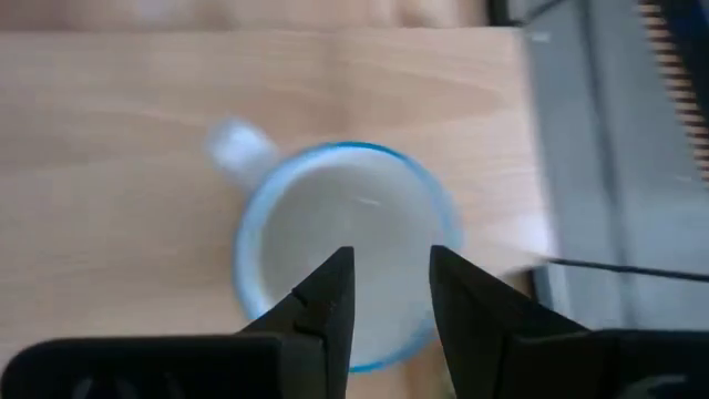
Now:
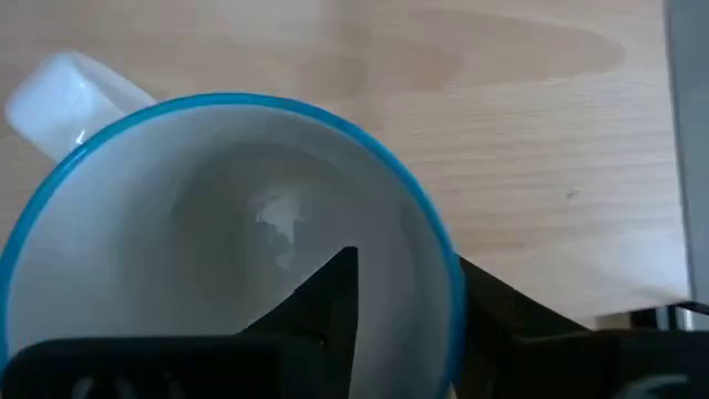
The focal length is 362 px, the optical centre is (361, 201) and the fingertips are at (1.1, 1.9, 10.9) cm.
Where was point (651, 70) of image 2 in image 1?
[517, 112]
